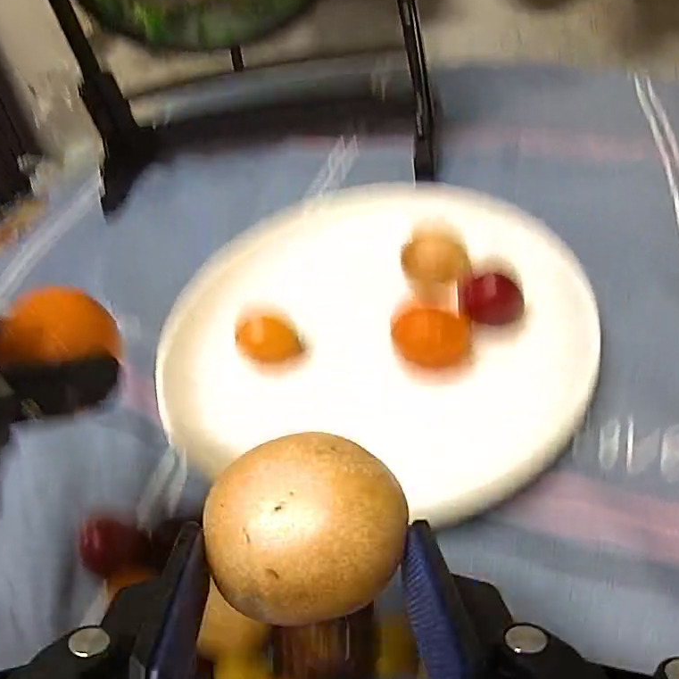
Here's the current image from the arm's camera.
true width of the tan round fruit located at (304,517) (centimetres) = 4.4
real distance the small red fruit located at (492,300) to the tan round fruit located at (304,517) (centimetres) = 22.2
